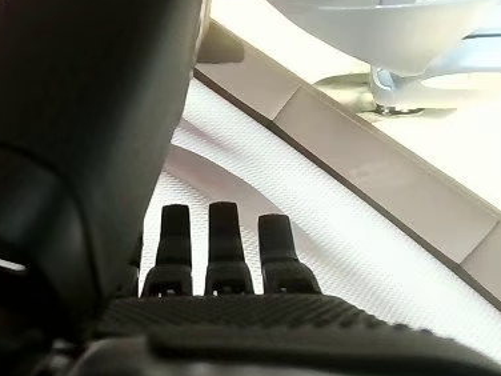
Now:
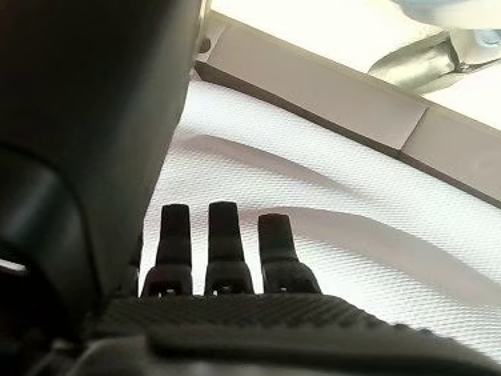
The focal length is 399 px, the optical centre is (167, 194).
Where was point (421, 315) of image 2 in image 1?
hidden
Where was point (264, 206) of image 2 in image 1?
hidden
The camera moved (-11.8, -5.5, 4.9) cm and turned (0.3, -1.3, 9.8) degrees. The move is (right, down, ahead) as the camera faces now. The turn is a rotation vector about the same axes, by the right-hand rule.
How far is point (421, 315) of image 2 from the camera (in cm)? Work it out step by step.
Match in image 1: hidden, so can't triangulate
Estimated depth ≈ 25.9 cm
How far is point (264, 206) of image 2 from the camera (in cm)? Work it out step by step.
Match in image 1: hidden, so can't triangulate
Estimated depth ≈ 31.9 cm
